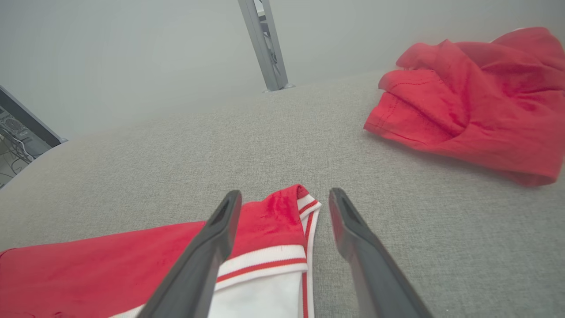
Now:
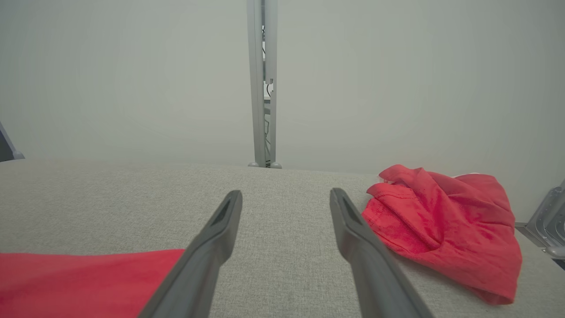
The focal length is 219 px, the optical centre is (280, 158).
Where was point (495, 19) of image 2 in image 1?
out of view
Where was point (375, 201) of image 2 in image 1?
[388, 95]
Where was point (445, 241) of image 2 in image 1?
[470, 123]
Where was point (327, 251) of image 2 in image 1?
[335, 161]
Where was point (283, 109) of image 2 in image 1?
[281, 17]
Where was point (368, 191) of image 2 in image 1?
[379, 86]
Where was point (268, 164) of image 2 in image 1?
[281, 86]
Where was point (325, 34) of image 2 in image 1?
out of view
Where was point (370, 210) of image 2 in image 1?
[381, 108]
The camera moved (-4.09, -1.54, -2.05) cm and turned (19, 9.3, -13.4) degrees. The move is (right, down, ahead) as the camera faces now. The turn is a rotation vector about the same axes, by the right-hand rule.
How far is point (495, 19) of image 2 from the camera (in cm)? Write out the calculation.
In image 1: out of view, so can't triangulate
Depth ~ 48.1 cm
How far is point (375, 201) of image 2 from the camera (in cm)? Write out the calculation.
In image 1: (388, 95)
Lens distortion: small
Without the rotation = (388, 95) rotated by (-19, -9.3, 13.4) degrees = (347, 191)
Shift in x = 347 - 375 = -28 px
Pixels from centre = 347 - 280 = 67 px
Depth = (focal length * move right - pixels from centre * move ahead) / shift = (219 * (-4.09) - 67 * (-2.05)) / (-28) = (-895.71 - (-137.35)) / (-28) = -758.36 / (-28) = 27.1 cm
